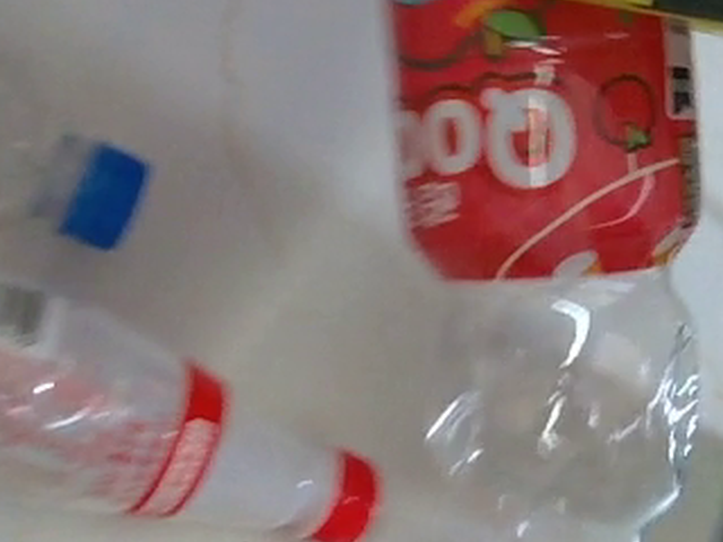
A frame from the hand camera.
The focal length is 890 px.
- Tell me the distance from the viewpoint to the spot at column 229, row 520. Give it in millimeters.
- approx. 263 mm
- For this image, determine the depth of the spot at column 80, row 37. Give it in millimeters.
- approx. 311 mm
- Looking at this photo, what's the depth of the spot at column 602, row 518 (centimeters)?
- approx. 18.7 cm
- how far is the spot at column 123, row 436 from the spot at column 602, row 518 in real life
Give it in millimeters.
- approx. 119 mm
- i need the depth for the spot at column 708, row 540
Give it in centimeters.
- approx. 38.1 cm
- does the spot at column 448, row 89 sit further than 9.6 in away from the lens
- no
